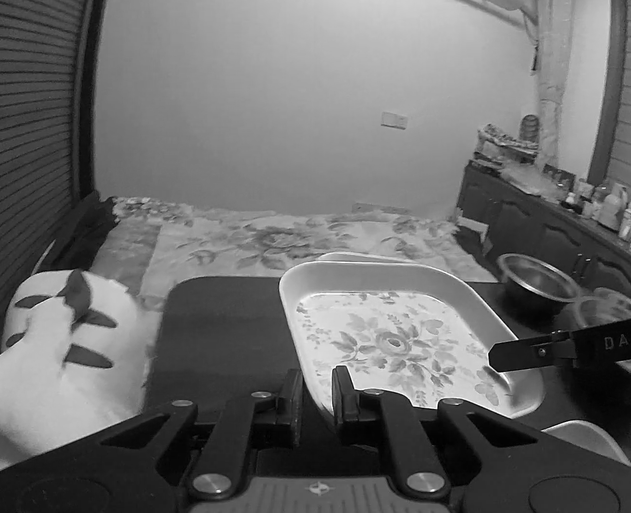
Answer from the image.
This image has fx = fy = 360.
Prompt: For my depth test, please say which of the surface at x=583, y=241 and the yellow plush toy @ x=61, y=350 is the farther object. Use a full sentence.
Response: Comparing the yellow plush toy @ x=61, y=350 and the surface at x=583, y=241, the more distant object is the surface at x=583, y=241.

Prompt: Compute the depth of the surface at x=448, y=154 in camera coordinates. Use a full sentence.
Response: The surface at x=448, y=154 is at a depth of 2.2 m.

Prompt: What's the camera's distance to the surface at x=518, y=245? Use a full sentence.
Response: The distance from the camera to the surface at x=518, y=245 comes out to 1.7 m.

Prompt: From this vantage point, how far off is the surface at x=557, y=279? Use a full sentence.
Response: The range from the camera to the surface at x=557, y=279 is 0.4 m.

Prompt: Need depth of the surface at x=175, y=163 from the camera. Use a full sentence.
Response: The distance between the lens and the surface at x=175, y=163 is 1.9 m.

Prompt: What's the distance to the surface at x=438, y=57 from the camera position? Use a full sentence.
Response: The range from the camera to the surface at x=438, y=57 is 1.9 m.

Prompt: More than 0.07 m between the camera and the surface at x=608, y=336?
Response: yes

